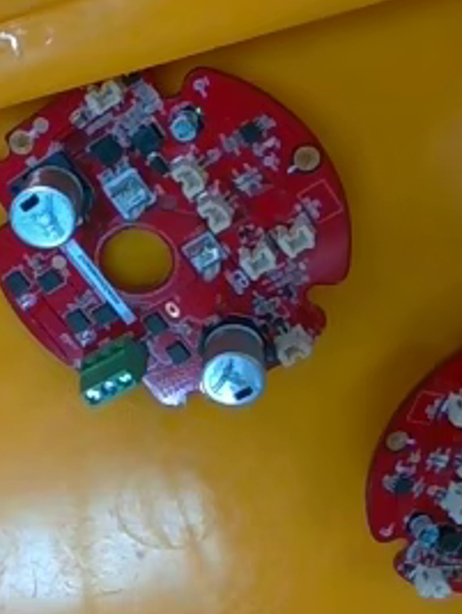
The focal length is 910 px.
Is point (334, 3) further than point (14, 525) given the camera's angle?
No

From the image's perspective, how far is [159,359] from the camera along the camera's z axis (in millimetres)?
246

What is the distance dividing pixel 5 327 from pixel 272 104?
0.094 m

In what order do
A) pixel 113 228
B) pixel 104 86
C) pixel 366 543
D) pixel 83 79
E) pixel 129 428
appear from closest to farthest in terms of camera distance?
pixel 83 79 < pixel 104 86 < pixel 113 228 < pixel 129 428 < pixel 366 543

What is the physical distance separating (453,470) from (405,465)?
0.014m

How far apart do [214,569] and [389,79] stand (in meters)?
0.154

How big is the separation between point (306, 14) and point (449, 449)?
142 mm

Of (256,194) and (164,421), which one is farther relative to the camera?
(164,421)

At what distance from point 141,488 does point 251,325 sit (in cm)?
6.6

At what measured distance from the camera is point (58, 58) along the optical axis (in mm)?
155

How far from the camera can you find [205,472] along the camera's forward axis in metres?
0.270

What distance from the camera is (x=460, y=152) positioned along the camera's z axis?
0.783ft

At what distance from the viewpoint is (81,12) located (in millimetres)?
152

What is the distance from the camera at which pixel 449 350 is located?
0.262 metres

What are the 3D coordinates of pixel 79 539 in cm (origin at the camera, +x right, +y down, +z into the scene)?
(-4.6, 7.0, 27.5)

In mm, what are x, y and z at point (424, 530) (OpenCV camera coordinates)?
(52, 62, 267)

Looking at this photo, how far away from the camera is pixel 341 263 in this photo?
231mm

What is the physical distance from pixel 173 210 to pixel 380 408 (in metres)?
0.087

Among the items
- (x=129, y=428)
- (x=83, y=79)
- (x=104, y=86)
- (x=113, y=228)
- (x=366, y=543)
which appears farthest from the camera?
(x=366, y=543)

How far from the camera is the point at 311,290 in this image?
0.250 m

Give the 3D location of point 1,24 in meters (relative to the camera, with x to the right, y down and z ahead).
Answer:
(-0.040, -0.049, 0.151)

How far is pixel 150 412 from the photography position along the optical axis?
260 millimetres

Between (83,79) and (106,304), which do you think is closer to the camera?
(83,79)
